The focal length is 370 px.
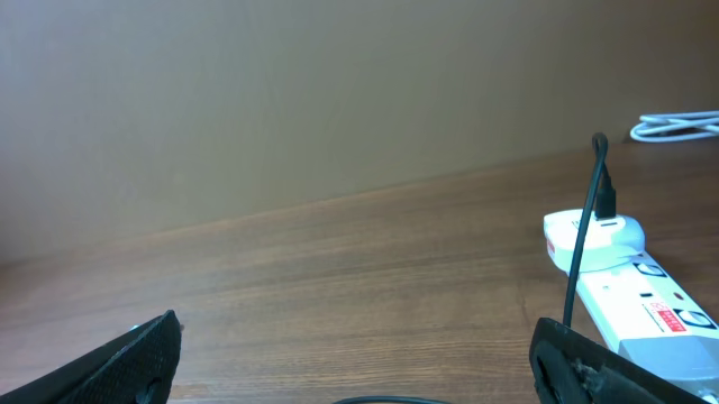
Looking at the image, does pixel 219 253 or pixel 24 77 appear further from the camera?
pixel 24 77

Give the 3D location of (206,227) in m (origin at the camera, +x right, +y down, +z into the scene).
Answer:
(-0.285, 0.050, 0.691)

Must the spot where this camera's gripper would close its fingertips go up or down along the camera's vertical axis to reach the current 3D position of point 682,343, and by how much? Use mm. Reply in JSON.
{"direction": "down", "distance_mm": 57}

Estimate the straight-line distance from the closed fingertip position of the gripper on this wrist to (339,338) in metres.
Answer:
0.272

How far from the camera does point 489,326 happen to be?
12.40 inches

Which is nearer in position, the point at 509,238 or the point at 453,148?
the point at 509,238

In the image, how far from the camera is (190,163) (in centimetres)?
65.9

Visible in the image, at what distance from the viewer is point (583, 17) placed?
1.626ft

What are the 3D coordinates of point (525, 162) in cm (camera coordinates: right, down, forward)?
(27.1, -6.2, 58.1)

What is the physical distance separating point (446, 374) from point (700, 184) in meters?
0.379

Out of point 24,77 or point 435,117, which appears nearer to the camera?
point 435,117

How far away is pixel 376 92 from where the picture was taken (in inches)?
22.41

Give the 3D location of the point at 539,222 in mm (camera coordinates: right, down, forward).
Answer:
(217, 26, 429)

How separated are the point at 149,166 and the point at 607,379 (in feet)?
2.450

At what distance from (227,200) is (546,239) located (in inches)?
21.15

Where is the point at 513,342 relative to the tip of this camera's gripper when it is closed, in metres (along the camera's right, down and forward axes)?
(0.128, 0.080, 0.199)

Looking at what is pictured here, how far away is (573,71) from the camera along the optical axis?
527 millimetres

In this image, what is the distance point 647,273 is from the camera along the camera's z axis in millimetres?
287

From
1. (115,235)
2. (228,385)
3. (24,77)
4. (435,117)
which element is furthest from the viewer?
(115,235)

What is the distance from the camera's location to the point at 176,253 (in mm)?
620

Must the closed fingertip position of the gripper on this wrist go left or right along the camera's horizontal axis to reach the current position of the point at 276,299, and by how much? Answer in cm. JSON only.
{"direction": "left", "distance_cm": 9.3}

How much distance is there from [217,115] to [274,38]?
163 mm

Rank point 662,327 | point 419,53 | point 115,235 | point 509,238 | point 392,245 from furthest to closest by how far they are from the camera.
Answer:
1. point 115,235
2. point 419,53
3. point 392,245
4. point 509,238
5. point 662,327

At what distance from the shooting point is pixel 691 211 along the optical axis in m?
0.376

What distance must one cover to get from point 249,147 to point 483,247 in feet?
1.382

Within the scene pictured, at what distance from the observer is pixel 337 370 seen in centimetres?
31.6

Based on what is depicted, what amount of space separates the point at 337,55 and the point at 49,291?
627 mm
